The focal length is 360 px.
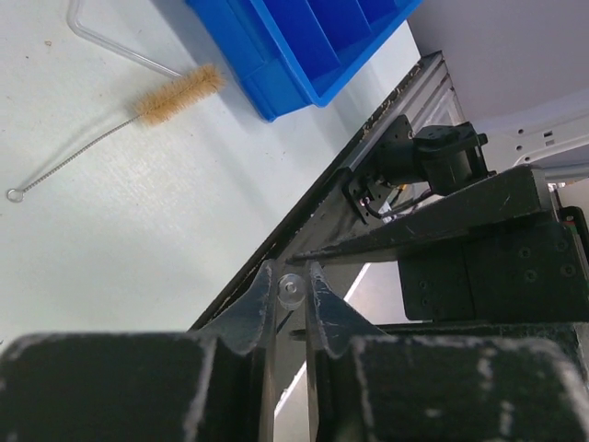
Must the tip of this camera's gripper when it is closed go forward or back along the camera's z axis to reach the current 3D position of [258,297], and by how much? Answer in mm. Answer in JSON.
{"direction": "back", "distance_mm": 51}

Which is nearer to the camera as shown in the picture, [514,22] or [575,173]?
[514,22]

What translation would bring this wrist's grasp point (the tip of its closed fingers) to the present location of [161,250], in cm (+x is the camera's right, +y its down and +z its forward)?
(-11.9, 0.6, 17.0)

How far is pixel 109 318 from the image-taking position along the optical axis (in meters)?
0.289

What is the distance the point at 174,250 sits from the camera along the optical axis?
32.7cm

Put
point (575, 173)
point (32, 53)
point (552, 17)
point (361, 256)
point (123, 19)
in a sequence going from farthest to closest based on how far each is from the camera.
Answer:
point (575, 173) → point (552, 17) → point (123, 19) → point (32, 53) → point (361, 256)

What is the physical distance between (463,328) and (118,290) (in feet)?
0.858

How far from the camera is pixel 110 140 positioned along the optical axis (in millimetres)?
293

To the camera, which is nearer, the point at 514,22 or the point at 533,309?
the point at 533,309

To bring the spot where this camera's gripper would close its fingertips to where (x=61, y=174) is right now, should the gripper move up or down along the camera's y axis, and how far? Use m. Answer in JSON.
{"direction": "up", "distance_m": 0.055}

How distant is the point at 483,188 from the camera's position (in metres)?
0.157

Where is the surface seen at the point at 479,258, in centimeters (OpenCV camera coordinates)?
(8.4, 1.6, 16.6)

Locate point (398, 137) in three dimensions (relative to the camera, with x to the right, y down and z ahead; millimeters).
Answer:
(159, -135, 562)

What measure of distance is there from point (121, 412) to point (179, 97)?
0.331m

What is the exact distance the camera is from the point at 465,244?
0.570 ft

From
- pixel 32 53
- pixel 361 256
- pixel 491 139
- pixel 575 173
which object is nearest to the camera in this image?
pixel 361 256

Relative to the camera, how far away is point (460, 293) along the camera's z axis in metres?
0.172

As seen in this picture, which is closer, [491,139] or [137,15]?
[137,15]

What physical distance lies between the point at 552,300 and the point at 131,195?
0.296m

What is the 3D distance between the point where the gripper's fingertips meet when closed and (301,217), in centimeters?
28.8

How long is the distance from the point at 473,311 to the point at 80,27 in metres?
0.339

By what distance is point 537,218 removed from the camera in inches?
5.93

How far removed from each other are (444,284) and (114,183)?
10.21 inches

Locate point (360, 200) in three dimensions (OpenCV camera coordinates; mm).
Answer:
(86, -32, 495)

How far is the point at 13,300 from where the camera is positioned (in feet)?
0.813

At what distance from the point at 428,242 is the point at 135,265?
244mm

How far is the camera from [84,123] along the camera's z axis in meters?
0.280
